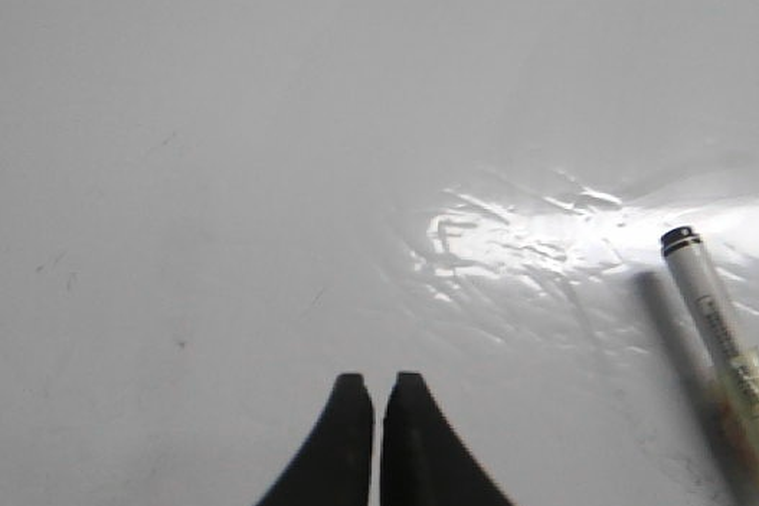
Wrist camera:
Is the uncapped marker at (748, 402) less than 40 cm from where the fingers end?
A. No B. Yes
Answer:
B. Yes
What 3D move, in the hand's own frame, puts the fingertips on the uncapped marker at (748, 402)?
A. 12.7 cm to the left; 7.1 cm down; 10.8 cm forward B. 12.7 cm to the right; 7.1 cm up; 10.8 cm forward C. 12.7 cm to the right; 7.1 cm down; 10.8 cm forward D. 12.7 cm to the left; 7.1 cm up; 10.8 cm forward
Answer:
C. 12.7 cm to the right; 7.1 cm down; 10.8 cm forward
